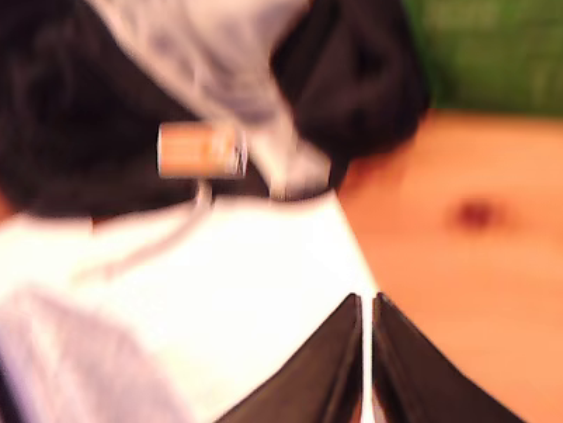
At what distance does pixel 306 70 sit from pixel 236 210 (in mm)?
132

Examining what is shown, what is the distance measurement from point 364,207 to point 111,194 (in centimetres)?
23.2

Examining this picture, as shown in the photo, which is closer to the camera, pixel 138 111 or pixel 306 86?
pixel 306 86

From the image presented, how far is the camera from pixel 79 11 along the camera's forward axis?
62.8 cm

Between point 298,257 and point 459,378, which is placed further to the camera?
point 298,257

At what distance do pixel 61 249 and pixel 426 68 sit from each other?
13.32 inches

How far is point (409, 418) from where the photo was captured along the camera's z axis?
85 mm

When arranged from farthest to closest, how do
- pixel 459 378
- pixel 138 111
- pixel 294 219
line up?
pixel 138 111 > pixel 294 219 > pixel 459 378

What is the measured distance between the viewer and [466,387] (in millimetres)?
91

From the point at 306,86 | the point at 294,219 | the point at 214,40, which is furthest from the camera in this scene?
the point at 214,40

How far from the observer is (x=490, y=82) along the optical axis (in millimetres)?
470

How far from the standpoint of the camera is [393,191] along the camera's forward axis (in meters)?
0.47

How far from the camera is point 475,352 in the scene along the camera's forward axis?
326 mm

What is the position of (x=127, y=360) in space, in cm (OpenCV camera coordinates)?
(-7.7, 7.5, 33.9)

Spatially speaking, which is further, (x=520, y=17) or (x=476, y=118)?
(x=476, y=118)

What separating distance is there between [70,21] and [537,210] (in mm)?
474

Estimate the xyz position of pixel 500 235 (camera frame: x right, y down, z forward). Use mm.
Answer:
(138, 15, 389)

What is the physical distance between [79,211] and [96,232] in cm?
3.3

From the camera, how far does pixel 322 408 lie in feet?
0.29

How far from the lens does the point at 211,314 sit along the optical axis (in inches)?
16.74

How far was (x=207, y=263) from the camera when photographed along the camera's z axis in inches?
18.59

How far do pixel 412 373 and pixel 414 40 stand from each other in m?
0.44

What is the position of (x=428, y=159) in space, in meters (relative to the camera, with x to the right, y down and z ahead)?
(0.115, -0.040, 0.486)
